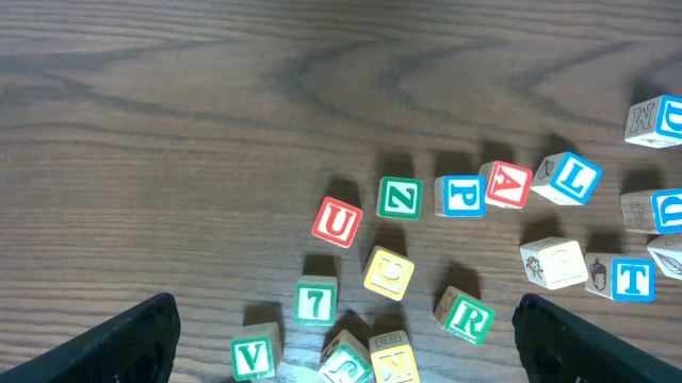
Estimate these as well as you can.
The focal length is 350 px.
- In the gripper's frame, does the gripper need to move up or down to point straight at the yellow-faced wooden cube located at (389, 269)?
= down
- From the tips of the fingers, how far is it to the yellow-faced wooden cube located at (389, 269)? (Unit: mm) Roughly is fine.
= 164
